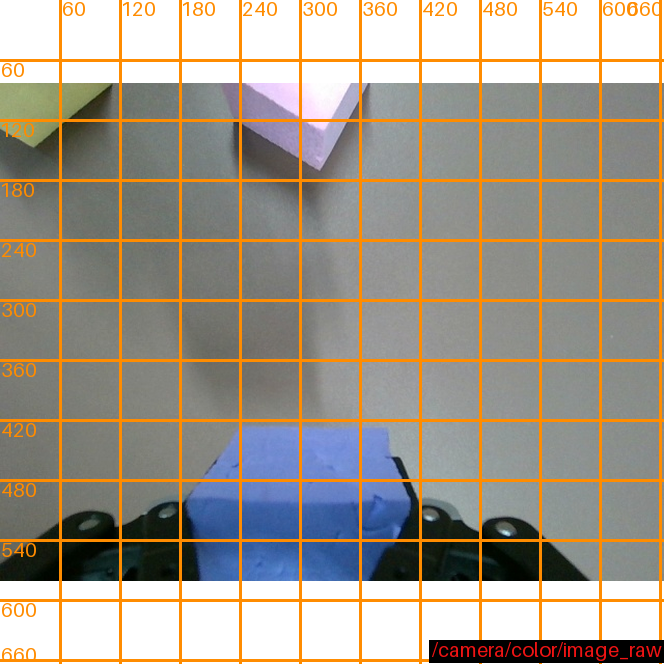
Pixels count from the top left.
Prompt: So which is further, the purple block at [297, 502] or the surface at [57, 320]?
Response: The surface at [57, 320].

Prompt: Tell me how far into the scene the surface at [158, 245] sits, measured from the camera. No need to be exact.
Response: 24 centimeters.

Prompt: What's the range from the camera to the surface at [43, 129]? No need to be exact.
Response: 22 centimeters.

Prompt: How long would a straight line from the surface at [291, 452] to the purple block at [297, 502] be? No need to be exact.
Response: 3 centimeters.

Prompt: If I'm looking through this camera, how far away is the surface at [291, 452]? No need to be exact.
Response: 14 centimeters.

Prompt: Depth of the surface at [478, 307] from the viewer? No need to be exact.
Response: 26 centimeters.

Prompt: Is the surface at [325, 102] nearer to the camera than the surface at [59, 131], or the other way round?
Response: The surface at [325, 102].

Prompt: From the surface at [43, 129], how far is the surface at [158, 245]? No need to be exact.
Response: 9 centimeters.

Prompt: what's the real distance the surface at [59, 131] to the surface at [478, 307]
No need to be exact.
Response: 27 centimeters.

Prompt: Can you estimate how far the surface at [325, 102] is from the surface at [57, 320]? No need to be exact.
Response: 20 centimeters.

